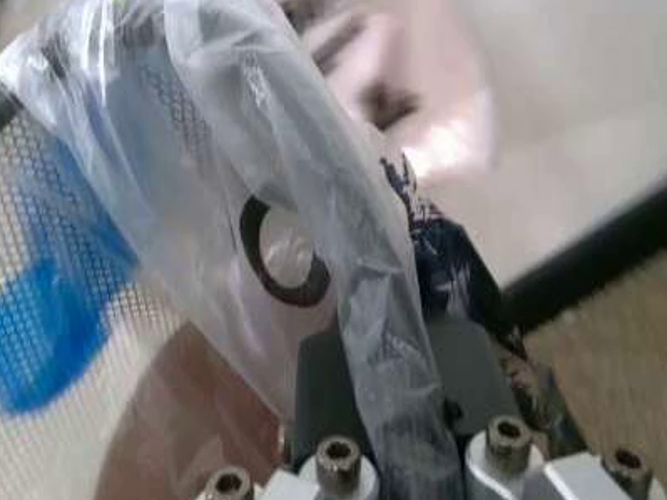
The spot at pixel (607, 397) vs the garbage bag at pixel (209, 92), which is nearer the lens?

garbage bag at pixel (209, 92)

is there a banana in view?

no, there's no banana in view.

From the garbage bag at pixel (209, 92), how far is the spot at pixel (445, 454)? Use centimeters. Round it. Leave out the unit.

7

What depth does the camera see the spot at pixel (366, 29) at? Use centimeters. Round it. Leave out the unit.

32

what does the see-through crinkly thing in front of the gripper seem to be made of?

thin clear plastic

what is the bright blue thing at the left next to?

a pale mesh

